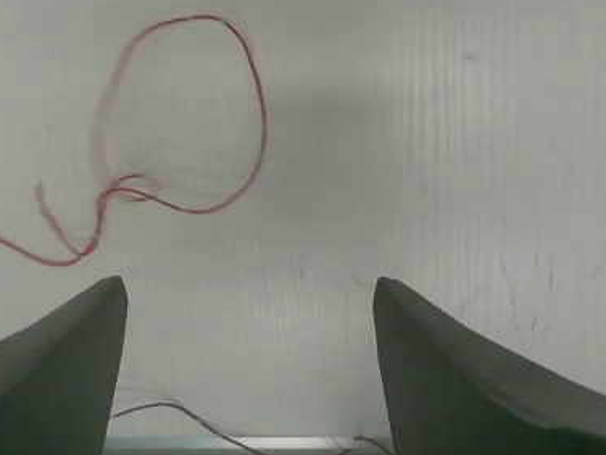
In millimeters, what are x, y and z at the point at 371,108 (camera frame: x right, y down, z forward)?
(32, -56, 303)

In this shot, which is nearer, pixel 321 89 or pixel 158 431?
pixel 321 89

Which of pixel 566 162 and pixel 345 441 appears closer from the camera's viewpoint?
pixel 566 162

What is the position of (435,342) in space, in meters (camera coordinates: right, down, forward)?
(0.021, 0.018, 0.104)

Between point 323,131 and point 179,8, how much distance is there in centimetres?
9.0

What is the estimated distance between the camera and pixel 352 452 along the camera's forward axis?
1.118ft

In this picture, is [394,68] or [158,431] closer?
[394,68]

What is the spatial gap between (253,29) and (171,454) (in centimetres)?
22.9

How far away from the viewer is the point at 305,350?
0.329m

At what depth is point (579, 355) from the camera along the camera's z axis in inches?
12.75

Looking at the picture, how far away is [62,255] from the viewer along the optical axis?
1.067ft

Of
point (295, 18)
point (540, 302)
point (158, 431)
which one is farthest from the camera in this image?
point (158, 431)

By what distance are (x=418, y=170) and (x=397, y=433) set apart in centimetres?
19.4

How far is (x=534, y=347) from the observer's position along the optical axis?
0.324 m

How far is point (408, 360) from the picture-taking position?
0.391 ft

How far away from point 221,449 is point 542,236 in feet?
0.653

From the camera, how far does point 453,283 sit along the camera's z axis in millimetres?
319

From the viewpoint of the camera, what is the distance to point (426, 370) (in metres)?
0.108

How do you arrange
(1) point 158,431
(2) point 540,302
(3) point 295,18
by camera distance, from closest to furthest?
(3) point 295,18, (2) point 540,302, (1) point 158,431

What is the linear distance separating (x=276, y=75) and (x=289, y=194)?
0.189 feet

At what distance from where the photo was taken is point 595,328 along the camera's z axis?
321mm

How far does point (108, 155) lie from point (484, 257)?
0.192 m

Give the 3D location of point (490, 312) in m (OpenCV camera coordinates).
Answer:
(0.092, 0.041, 0.321)
